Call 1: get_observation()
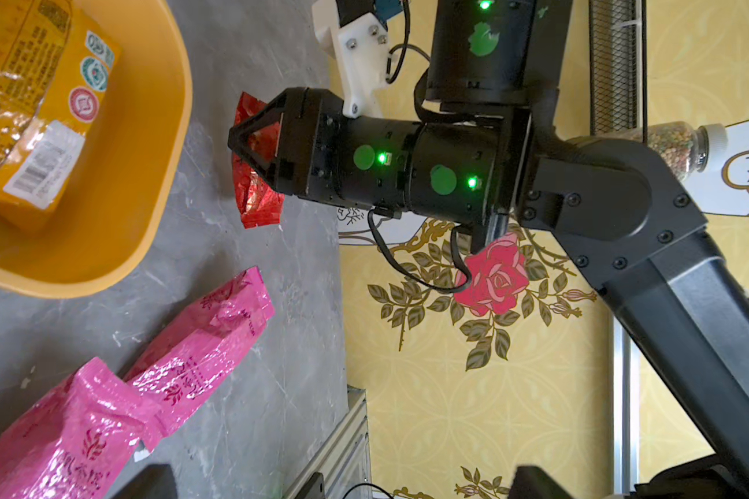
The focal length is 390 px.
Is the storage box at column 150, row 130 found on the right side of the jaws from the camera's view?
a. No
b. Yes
a. No
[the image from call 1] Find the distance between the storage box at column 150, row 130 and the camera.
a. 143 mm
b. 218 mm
b. 218 mm
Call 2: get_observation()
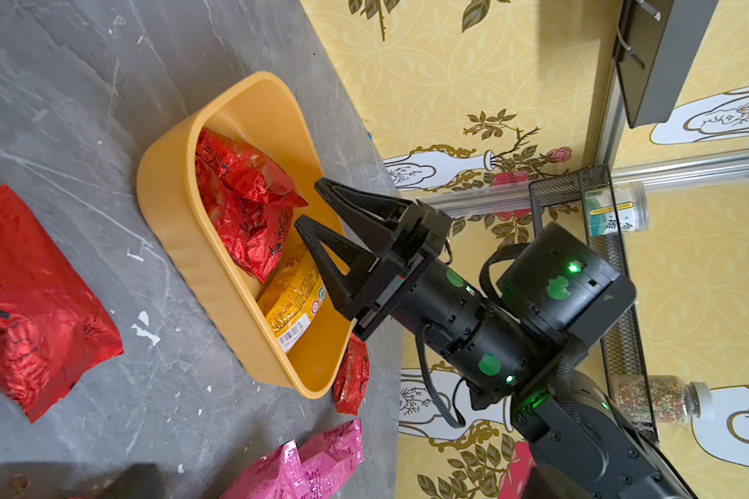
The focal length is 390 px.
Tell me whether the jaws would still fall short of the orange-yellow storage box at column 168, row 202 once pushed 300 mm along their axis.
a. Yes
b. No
b. No
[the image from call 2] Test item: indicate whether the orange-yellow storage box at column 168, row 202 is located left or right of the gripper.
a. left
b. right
a. left
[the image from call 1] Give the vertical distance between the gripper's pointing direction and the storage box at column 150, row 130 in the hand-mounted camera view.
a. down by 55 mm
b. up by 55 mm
b. up by 55 mm
